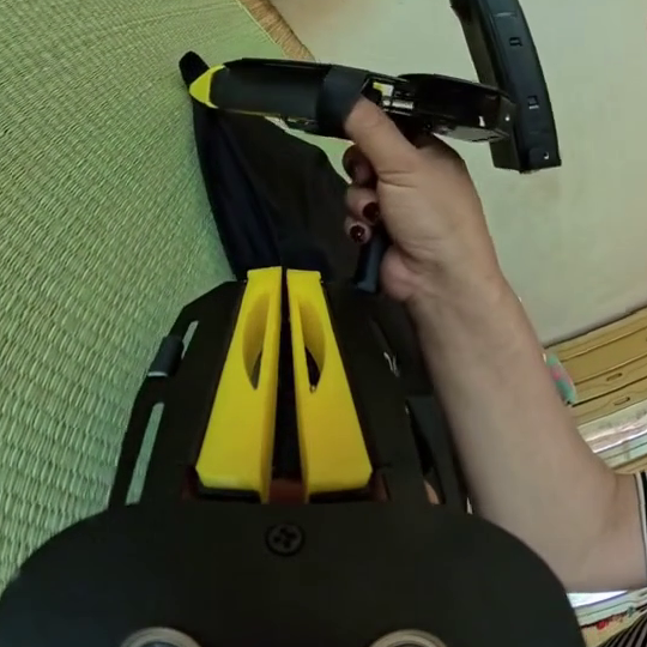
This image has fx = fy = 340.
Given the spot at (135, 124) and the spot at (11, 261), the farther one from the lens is the spot at (135, 124).
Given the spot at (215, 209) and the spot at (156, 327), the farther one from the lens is the spot at (215, 209).
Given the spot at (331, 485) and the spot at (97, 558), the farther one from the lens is the spot at (331, 485).
